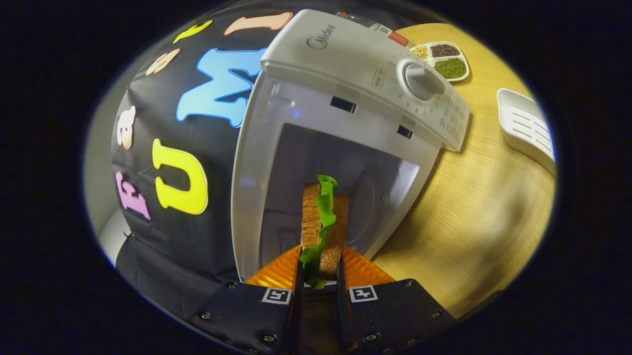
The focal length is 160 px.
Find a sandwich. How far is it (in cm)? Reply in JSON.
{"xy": [326, 205], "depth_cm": 11.7}
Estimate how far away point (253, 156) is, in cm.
11.6
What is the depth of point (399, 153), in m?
0.15
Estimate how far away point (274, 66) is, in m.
0.07
